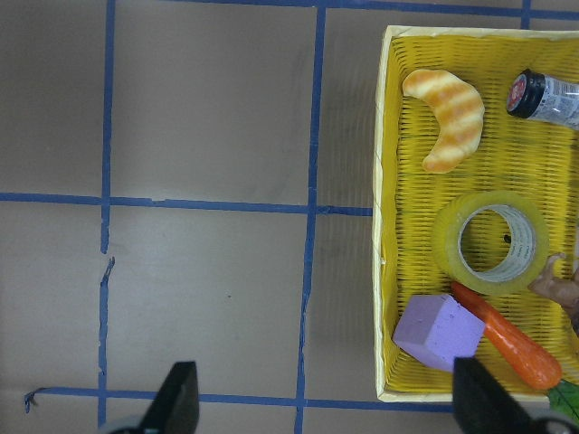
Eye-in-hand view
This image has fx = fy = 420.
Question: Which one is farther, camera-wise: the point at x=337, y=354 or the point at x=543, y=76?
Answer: point at x=337, y=354

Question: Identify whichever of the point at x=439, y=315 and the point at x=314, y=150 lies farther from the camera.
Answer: point at x=314, y=150

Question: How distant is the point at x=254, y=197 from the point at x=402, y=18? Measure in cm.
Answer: 26.4

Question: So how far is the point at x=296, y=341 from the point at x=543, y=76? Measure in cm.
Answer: 39.9

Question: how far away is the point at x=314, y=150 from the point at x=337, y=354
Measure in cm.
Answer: 24.7

